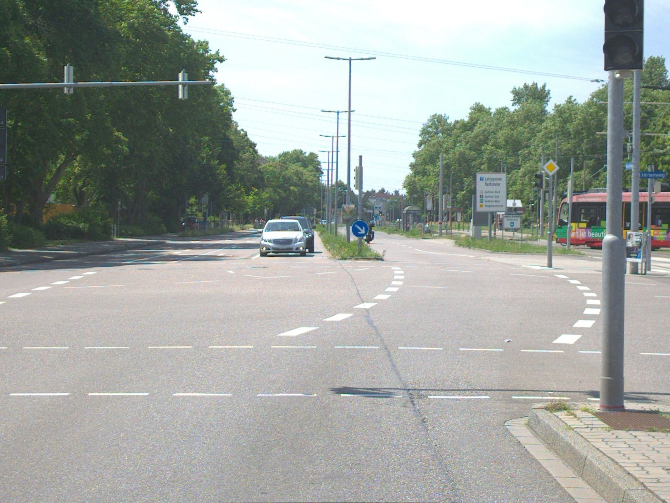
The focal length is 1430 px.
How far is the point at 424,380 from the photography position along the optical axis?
13.3 m

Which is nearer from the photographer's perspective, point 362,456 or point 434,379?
point 362,456

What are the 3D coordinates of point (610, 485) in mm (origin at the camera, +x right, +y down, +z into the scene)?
(1494, 1260, 7786)

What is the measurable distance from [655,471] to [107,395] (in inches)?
213

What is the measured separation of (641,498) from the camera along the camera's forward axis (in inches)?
287

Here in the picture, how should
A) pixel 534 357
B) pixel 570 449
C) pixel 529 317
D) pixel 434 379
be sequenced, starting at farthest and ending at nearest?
pixel 529 317 → pixel 534 357 → pixel 434 379 → pixel 570 449

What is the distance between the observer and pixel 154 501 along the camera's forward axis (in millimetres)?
7664

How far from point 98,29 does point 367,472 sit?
46.1 metres

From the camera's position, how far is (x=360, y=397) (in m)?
12.0

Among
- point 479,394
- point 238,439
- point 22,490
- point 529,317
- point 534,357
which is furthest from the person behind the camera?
point 529,317

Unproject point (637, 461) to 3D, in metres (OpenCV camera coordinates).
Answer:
(1.74, 1.19, 8.23)

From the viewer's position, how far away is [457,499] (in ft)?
25.5

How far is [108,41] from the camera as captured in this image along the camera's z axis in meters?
52.7

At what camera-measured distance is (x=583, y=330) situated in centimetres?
1971

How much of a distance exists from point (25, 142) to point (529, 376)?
47.3m

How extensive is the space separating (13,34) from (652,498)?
137 ft

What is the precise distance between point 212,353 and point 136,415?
197 inches

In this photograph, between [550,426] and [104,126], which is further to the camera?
[104,126]

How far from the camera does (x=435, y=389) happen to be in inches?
495

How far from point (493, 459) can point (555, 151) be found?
38.4m

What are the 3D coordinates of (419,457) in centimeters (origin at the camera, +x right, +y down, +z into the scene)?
(53, 129, 905)

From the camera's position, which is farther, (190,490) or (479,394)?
(479,394)

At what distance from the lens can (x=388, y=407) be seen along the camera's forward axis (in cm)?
1128
